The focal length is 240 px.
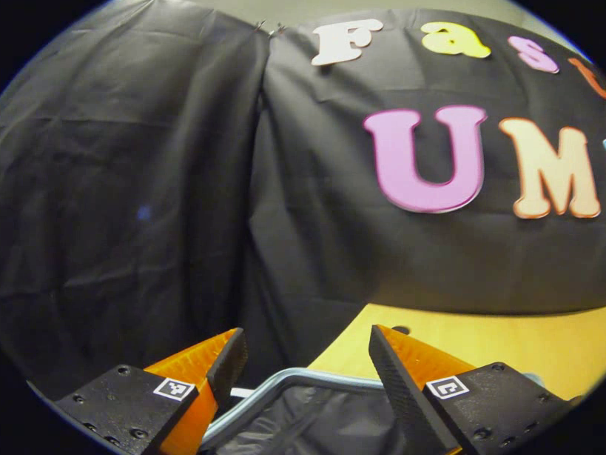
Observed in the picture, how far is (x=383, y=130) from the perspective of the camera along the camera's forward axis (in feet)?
1.772

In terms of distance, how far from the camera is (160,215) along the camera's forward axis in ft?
1.863

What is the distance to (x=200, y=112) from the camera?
1.902ft

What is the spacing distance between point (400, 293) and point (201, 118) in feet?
2.719

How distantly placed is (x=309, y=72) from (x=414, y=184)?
1.643 ft

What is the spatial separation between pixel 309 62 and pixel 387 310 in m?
0.912

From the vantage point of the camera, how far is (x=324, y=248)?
734 millimetres

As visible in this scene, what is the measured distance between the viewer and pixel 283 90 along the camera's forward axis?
2.156 ft

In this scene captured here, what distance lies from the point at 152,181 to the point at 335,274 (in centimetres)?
63.0

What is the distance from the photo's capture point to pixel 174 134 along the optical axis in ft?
1.794

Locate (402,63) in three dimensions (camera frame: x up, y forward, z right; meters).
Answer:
(0.499, 0.443, 0.262)

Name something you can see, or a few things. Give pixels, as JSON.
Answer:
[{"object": "wooden table", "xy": [501, 339]}]

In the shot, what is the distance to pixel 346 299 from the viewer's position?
74.5cm

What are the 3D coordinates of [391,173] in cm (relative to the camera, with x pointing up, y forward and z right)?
(15.7, 56.4, 22.7)

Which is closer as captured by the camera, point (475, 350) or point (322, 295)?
point (475, 350)

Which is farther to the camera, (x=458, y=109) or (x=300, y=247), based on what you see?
(x=300, y=247)

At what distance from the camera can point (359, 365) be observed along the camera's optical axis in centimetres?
42.3

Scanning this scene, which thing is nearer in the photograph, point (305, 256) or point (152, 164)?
point (152, 164)
